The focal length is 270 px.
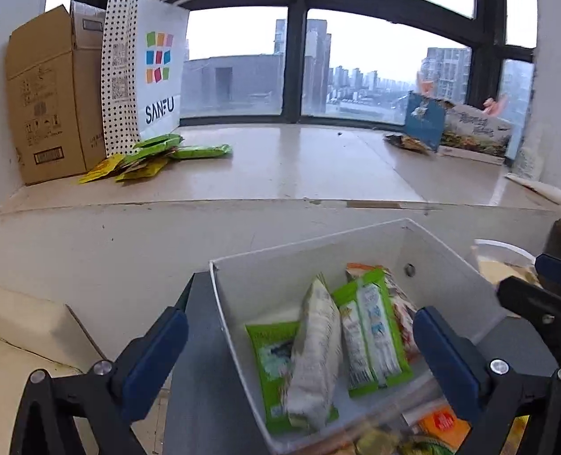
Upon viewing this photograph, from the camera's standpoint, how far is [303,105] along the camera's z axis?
857 mm

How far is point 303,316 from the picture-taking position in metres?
0.308

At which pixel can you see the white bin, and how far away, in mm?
(263, 277), 323 mm

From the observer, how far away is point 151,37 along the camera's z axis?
1.634 ft

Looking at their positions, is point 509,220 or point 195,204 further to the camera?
point 509,220

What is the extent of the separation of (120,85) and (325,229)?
1.809ft

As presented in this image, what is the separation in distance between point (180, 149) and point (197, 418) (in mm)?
479

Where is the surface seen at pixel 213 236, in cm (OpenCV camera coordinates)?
(-10.3, 1.3, 41.1)

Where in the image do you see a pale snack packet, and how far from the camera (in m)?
[312, 347], 0.254 m

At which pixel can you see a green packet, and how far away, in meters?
(371, 338), 0.278 meters

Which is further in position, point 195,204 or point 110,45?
point 110,45

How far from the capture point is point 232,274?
30.4cm

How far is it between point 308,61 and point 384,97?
29.6cm

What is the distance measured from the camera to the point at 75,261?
1.403ft

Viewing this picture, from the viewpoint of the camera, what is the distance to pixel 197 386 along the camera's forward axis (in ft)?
0.895

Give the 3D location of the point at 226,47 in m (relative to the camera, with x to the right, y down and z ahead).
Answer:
(-0.186, -0.581, 0.737)

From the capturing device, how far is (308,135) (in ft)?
2.366

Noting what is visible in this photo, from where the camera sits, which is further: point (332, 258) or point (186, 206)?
point (186, 206)

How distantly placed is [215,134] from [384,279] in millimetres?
595

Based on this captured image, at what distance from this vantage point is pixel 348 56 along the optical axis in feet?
2.488
